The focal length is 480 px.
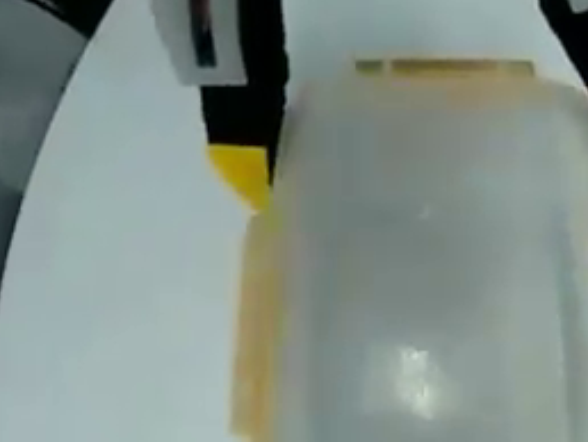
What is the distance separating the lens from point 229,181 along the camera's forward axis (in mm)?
165

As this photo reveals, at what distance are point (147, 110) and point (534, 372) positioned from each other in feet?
0.841

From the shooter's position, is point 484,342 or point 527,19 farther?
point 527,19

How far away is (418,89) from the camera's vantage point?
0.564ft

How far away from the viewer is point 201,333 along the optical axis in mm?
209

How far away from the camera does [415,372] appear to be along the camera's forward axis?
13.7 cm

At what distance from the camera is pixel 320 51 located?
0.888 feet

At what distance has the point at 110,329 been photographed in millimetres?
224

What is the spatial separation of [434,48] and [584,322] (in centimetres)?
18.1

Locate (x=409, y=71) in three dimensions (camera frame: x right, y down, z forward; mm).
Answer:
(42, -58, 176)

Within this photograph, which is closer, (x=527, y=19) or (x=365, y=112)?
(x=365, y=112)

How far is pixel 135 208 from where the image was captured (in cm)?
25.2

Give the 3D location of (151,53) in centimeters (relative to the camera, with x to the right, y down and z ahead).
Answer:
(-10.6, -11.5, 31.4)

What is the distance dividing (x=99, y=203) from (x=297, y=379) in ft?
0.571

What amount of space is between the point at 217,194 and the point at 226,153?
0.277ft

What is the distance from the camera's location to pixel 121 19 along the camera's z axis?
351mm

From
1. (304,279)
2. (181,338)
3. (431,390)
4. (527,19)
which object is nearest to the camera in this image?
(431,390)

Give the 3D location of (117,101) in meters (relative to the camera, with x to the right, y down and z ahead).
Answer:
(-0.122, -0.079, 0.299)

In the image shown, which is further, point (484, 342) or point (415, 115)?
point (415, 115)

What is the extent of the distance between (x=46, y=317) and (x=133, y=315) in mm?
63

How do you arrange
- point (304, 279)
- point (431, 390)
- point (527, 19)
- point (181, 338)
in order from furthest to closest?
1. point (527, 19)
2. point (181, 338)
3. point (304, 279)
4. point (431, 390)

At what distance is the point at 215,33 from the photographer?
128 mm

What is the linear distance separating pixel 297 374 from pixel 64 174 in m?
0.218
